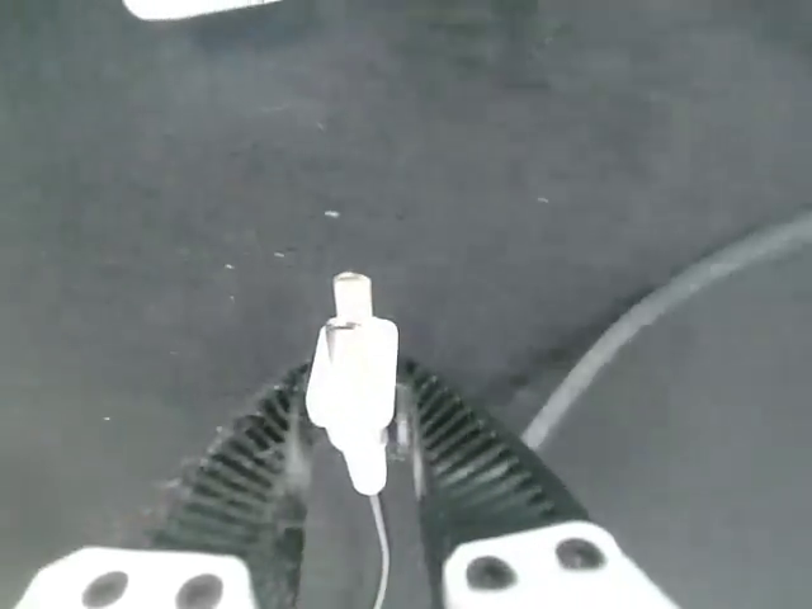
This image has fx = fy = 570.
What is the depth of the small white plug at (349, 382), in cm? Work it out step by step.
True size ≈ 1.7 cm
Edges: (310, 378), (395, 388)
Apparent size = √((395 - 310)² + (388 - 378)²) = 86 px
Depth = focal length × true size / apparent size = 570 × 1.7 / 86 = 11.3 cm
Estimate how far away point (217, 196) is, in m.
0.140
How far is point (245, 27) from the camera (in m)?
0.123
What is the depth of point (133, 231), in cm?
14.4
